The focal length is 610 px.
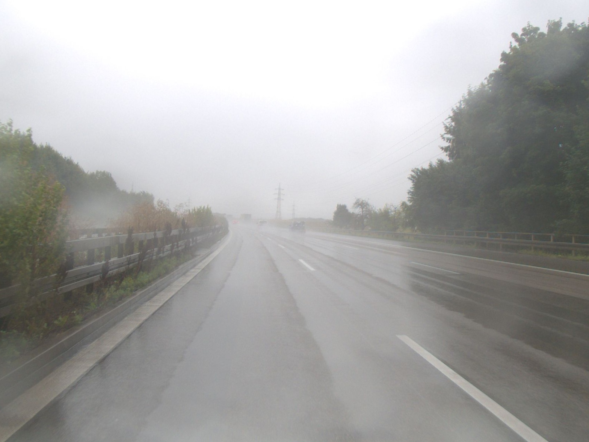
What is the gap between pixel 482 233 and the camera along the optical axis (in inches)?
1931

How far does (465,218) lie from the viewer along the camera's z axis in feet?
172

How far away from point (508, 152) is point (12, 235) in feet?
132

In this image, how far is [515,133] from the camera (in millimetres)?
45178

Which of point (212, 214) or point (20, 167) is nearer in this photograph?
point (20, 167)

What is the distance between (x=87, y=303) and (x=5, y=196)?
487 cm

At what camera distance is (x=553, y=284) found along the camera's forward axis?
16204 mm

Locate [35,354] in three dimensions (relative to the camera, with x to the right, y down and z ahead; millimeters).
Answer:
(-2689, 1322, 6222)

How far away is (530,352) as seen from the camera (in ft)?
24.5

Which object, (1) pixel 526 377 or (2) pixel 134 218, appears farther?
(2) pixel 134 218

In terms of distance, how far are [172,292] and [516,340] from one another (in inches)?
300

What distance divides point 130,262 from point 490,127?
1399 inches

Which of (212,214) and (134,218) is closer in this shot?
(134,218)

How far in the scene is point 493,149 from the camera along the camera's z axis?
46.9 metres

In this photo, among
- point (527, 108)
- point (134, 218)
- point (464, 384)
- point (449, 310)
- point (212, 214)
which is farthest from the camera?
point (527, 108)

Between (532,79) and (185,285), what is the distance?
1312 inches

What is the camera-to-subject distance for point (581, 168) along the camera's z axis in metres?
31.0

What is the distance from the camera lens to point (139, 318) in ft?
31.2

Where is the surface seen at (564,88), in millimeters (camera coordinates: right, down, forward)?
(17741, -8322, 40474)

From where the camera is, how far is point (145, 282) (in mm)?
13203

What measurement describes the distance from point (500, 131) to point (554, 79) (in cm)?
470

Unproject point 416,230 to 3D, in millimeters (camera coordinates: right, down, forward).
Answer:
(10666, 833, 53769)

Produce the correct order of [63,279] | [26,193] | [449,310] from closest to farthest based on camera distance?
[26,193] → [63,279] → [449,310]
